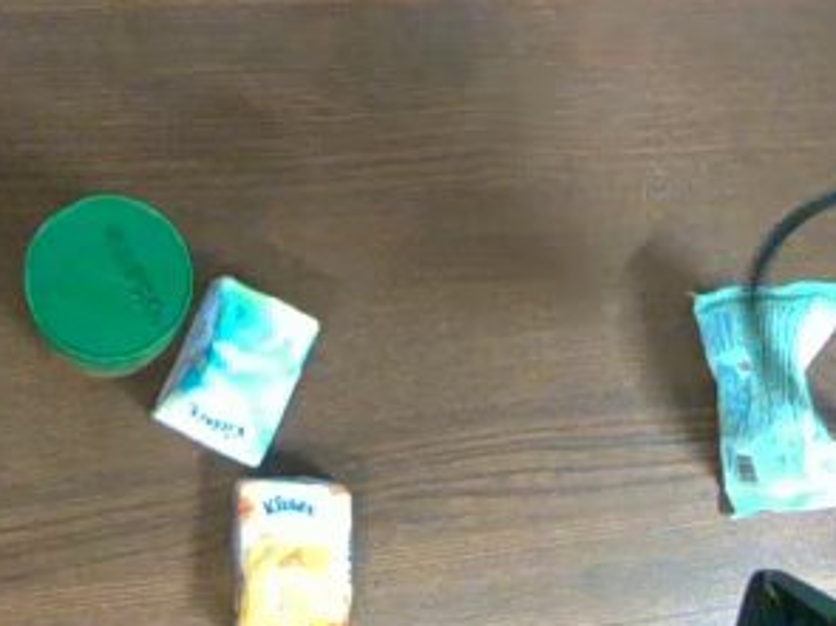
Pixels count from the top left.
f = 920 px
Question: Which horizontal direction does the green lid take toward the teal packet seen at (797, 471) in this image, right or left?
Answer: right

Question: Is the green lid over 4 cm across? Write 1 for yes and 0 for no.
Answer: 1

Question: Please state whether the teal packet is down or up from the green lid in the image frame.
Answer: down

